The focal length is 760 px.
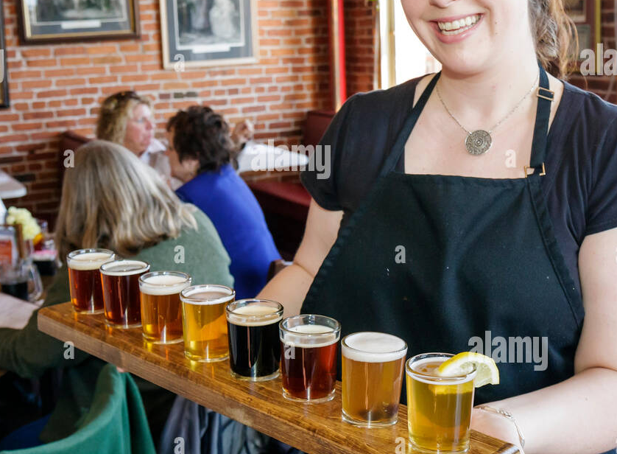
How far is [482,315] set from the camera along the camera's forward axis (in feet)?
3.97

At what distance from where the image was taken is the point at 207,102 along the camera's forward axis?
20.0 ft

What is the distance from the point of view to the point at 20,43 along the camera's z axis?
5335 mm

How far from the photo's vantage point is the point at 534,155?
47.5 inches

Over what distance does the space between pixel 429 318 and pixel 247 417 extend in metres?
0.35

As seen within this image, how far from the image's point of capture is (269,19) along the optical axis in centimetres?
627

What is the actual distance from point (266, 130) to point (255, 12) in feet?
3.19

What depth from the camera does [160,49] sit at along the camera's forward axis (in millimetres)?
5823

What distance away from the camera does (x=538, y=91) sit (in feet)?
4.11

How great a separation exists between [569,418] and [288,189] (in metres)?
5.08

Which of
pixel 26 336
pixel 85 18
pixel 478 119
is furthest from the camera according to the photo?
pixel 85 18

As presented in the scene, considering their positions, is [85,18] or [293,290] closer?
[293,290]

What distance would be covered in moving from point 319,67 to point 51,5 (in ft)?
7.57

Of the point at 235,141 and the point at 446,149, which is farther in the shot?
the point at 235,141

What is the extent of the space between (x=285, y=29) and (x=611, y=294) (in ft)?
18.3

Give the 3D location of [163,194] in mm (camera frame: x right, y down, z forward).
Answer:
(-462, -105, 2419)

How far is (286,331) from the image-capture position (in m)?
1.09

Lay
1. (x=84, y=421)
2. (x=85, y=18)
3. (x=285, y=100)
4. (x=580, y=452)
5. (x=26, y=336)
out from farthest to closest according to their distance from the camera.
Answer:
(x=285, y=100), (x=85, y=18), (x=26, y=336), (x=84, y=421), (x=580, y=452)

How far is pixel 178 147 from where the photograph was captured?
3.50 m

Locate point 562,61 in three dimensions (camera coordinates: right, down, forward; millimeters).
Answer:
(475, -310, 1429)

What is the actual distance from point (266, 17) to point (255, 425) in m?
5.58

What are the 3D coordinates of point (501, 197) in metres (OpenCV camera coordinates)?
(0.31, -0.05, 1.22)
